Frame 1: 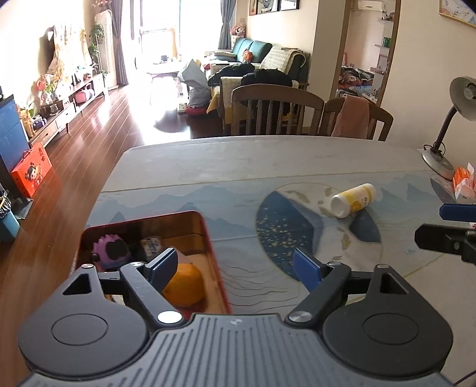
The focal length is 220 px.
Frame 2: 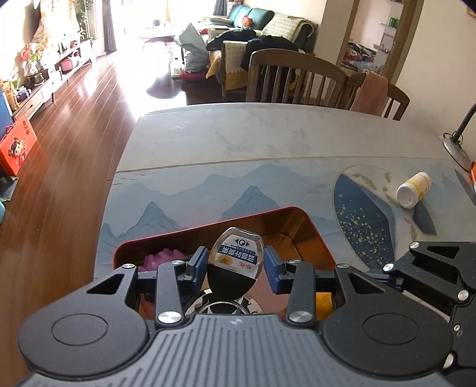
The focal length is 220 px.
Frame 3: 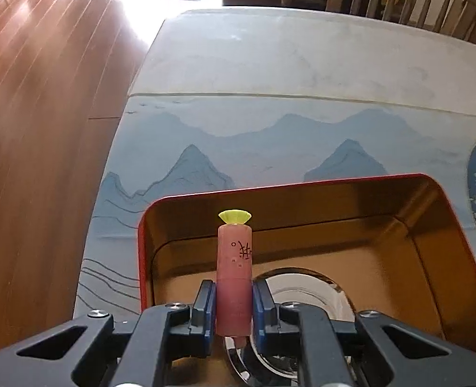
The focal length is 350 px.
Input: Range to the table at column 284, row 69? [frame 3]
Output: 34.3 centimeters.
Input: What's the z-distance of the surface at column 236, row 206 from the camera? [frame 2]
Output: 28.1 centimeters.
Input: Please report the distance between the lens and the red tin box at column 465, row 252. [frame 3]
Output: 17.5 centimeters.
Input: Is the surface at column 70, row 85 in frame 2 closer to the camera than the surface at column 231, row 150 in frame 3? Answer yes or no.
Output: No.
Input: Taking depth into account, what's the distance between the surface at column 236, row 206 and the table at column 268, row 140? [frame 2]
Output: 15.6 centimeters.
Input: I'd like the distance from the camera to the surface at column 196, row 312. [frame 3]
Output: 10.5 centimeters.
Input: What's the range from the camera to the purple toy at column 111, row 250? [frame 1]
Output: 25.3 centimeters.
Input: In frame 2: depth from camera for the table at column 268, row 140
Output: 37.5 centimeters.
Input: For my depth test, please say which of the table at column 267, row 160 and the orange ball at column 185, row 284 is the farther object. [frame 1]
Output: The table.
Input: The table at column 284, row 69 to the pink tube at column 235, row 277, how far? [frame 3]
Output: 26.2 centimeters.
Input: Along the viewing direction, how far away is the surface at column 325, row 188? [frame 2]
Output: 31.7 centimeters.
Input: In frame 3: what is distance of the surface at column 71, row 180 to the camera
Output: 113.1 centimeters.
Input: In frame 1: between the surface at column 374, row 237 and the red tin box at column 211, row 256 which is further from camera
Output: The surface at column 374, row 237.
